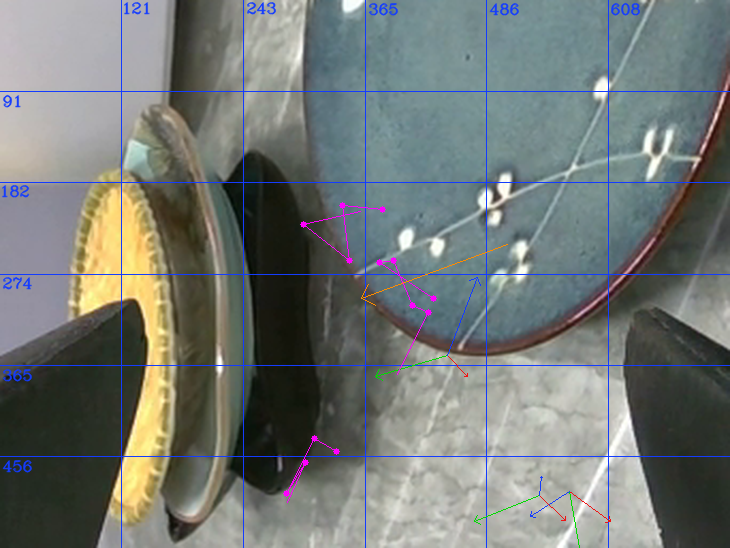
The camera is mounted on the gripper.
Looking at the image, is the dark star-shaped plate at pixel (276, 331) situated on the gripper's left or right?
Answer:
left
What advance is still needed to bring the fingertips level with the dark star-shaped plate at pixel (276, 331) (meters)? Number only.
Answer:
0.120
